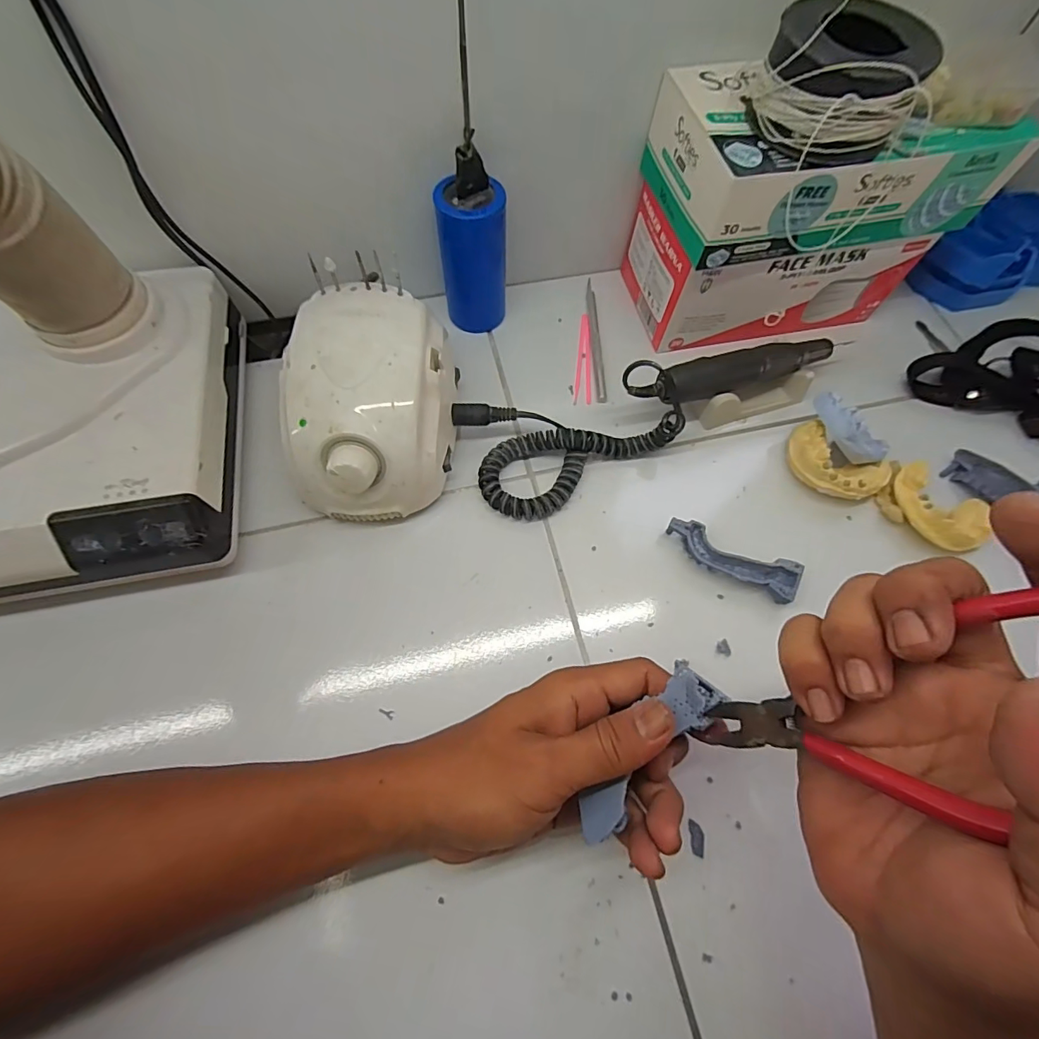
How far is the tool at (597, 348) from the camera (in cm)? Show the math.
Edge pixels: (589, 279), (601, 404)
Actual span across the line of sight ≈ 10.8 cm
Apparent span = sqrt((601 - 589)^2 + (404 - 279)^2) = 126 px
Focal length ≈ 480 px
Depth = focal length * actual span / apparent span = 480 * 10.8 / 126 = 41.1 cm
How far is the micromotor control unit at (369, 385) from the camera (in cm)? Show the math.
Edge pixels: (367, 280), (367, 521)
Actual span across the line of sight ≈ 16.3 cm
Apparent span = 521 - 280 = 241 px
Depth = focal length * actual span / apparent span = 480 * 16.3 / 241 = 32.5 cm
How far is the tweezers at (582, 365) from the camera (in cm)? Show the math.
Edge pixels: (582, 314), (582, 404)
Actual span across the line of sight ≈ 7.6 cm
Apparent span = 404 - 314 = 90 px
Depth = focal length * actual span / apparent span = 480 * 7.6 / 90 = 40.5 cm
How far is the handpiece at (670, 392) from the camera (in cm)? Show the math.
Edge pixels: (477, 423), (829, 340)
Actual span across the line of sight ≈ 26.9 cm
Apparent span = sqrt((829 - 477)^2 + (423 - 340)^2) = 362 px
Depth = focal length * actual span / apparent span = 480 * 26.9 / 362 = 35.7 cm
